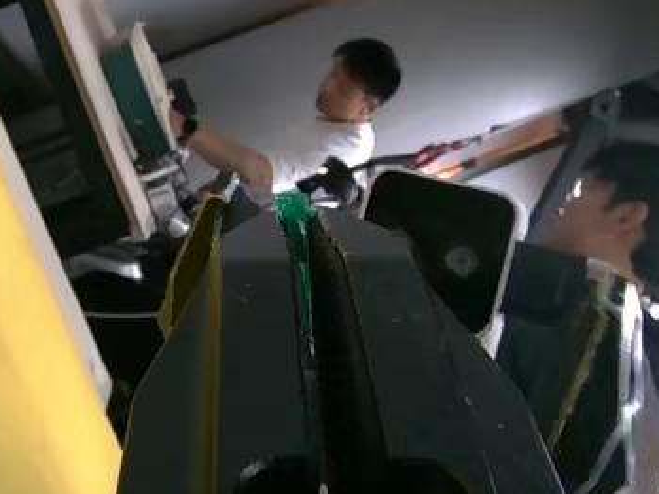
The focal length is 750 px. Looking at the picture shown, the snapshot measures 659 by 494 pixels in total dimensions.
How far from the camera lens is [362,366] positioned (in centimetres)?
6.8

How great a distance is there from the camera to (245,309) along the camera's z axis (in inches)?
2.80

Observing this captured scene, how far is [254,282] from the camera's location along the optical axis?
0.245 feet

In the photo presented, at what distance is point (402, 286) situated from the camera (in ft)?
0.251

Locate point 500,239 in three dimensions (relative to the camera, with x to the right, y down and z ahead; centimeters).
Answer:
(4.6, -0.3, 21.2)

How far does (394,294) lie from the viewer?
2.96 inches

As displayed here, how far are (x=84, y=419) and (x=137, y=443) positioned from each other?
1.627 ft

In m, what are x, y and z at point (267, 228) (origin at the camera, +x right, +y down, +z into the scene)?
(-0.007, -0.002, 0.087)

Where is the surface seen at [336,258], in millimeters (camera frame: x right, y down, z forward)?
(1, 1, 82)

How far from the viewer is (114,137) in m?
1.303

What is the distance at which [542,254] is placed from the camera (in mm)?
217

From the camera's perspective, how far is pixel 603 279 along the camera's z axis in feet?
0.713

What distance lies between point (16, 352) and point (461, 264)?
31.9 cm

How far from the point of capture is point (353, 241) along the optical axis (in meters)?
0.084
